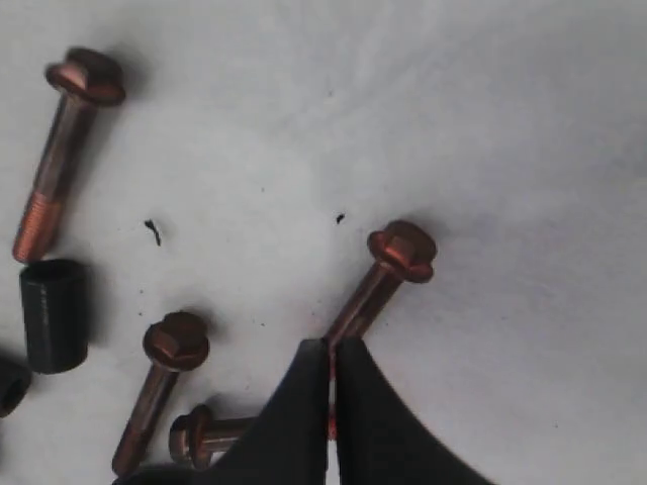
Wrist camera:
the copper-coloured bolt located at (389, 265) z-depth (inches) = 5.5
the surface at (488, 327) / the copper-coloured bolt located at (389, 265) distance (inches) = 1.6
depth reading for the surface at (433, 43) (inches) = 5.2
the surface at (488, 327) z distance from camera (inches) = 6.0
estimated 3D distance, the surface at (232, 65) to the surface at (433, 43) (inches) = 2.2
the surface at (437, 316) depth (inches) = 6.1
the surface at (406, 183) camera range (inches) = 5.7
